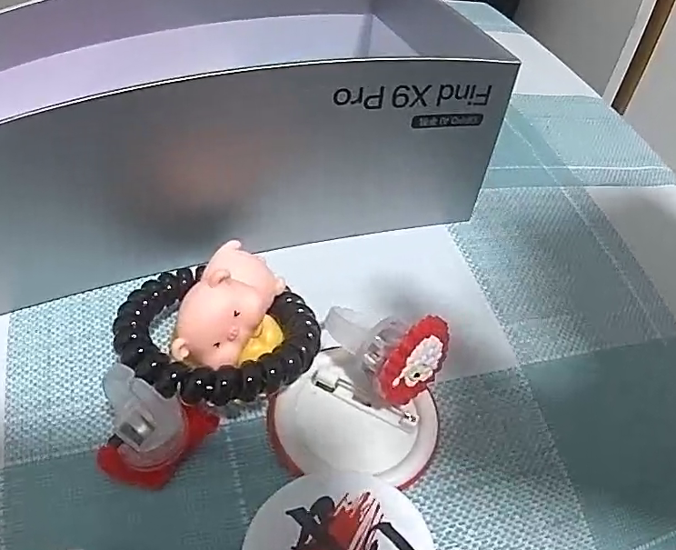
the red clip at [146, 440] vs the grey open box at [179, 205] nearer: The red clip.
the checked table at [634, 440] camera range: 141 millimetres.
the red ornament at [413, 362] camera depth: 125 millimetres.
